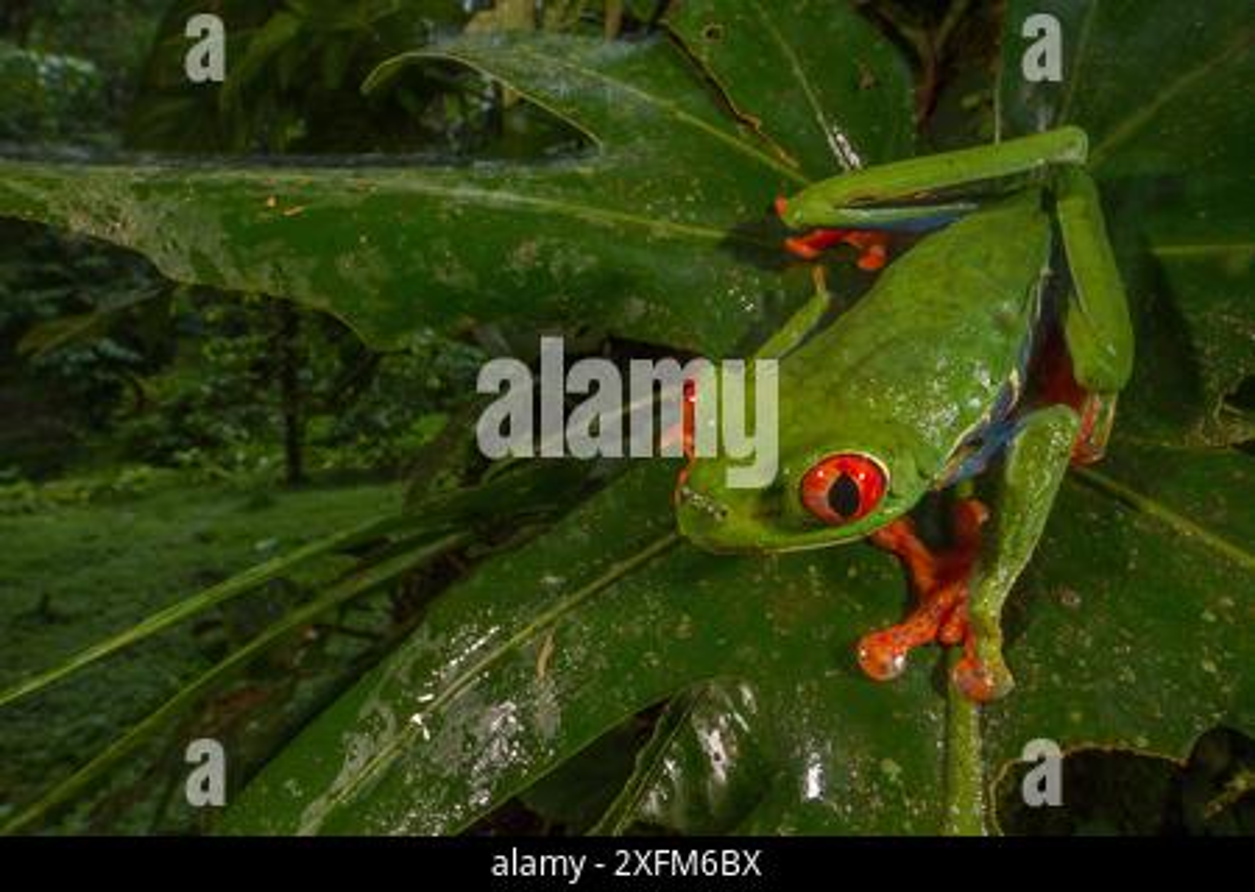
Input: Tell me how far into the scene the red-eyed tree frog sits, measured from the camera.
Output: roughly 15.4 centimeters
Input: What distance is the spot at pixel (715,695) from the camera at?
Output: roughly 16.1 centimeters
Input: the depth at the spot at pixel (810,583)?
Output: roughly 16.0 centimeters
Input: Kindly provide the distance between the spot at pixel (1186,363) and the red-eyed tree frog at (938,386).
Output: roughly 2.6 centimeters
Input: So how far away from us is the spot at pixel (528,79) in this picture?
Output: roughly 17.9 centimeters
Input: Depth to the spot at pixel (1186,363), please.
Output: roughly 16.3 centimeters
